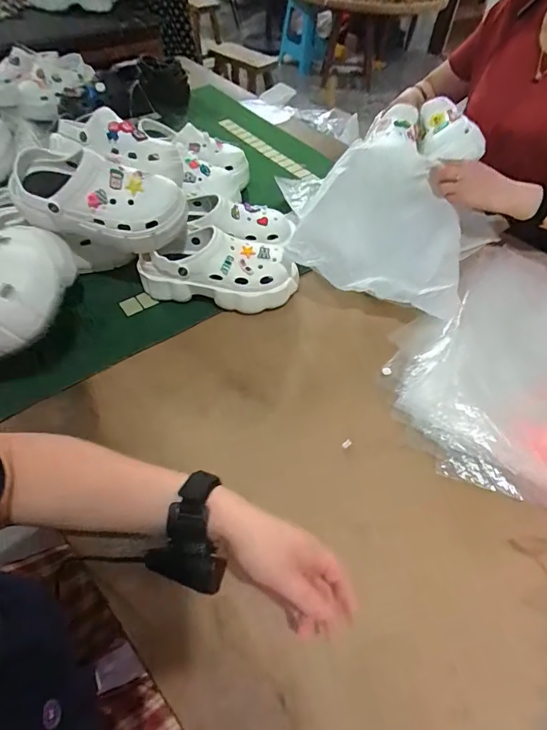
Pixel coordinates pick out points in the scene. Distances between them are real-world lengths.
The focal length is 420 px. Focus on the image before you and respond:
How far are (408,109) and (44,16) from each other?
140.3 cm

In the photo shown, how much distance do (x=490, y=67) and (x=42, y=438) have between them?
1058 mm

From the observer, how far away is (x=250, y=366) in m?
0.64

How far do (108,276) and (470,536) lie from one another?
66.9 centimetres

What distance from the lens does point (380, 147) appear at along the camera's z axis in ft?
2.53

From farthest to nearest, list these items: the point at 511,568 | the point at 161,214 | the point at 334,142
1. the point at 334,142
2. the point at 161,214
3. the point at 511,568

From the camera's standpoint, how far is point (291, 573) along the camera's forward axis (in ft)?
1.16

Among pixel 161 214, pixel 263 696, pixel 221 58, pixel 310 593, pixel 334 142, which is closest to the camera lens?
pixel 310 593

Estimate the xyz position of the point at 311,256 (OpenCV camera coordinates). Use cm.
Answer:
(6.1, -17.2, 66.9)

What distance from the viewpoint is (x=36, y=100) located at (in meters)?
1.04

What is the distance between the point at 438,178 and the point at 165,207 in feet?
1.56

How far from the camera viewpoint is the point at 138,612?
45.3cm

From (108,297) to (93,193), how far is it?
0.567 ft

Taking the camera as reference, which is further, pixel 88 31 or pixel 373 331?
pixel 88 31

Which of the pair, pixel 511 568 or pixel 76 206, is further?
pixel 76 206

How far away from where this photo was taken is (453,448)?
55.4cm

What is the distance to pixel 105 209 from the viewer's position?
1.921ft

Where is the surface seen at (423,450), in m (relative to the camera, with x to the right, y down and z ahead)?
(0.201, 0.114, 0.561)

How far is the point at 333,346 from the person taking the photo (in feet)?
2.14

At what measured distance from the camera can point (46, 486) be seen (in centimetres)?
36.4

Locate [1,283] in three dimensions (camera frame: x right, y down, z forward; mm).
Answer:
(-313, -93, 483)

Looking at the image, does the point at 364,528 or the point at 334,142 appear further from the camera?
the point at 334,142

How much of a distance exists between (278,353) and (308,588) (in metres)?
0.36
